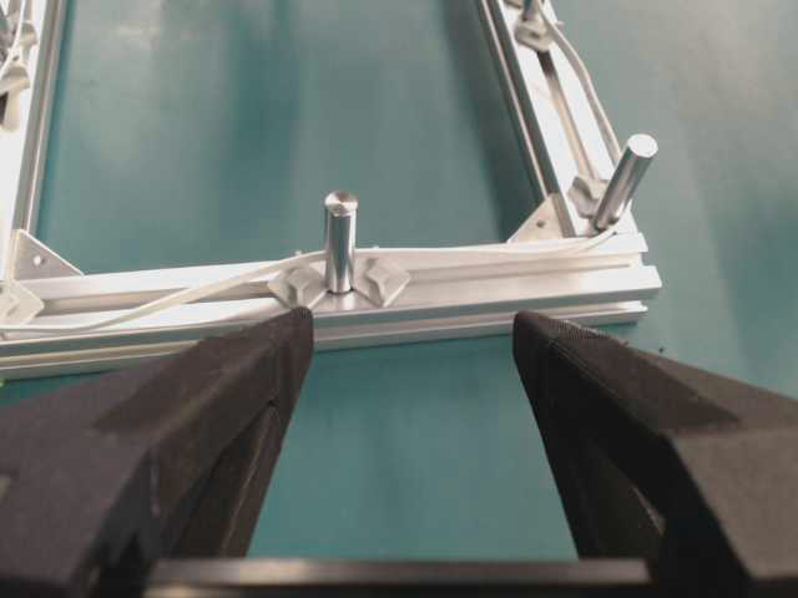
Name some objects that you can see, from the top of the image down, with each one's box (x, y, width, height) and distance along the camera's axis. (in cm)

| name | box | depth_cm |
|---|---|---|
| aluminum profile frame | [0, 0, 662, 379] | 33.9 |
| white cable | [536, 0, 85, 166] | 39.4 |
| aluminum profile frame | [0, 0, 66, 272] | 37.2 |
| silver metal peg | [594, 135, 64, 95] | 31.5 |
| silver metal peg | [324, 192, 34, 102] | 28.9 |
| white cable | [358, 224, 259, 35] | 34.8 |

